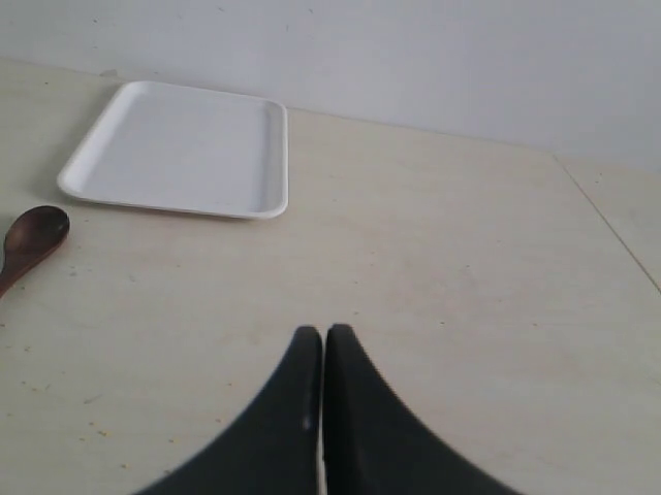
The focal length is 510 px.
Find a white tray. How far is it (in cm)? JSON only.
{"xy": [176, 149], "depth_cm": 52.6}
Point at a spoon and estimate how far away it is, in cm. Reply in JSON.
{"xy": [37, 232], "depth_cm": 37.4}
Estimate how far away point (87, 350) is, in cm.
31.5
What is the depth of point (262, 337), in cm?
34.8
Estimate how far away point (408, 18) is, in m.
0.596
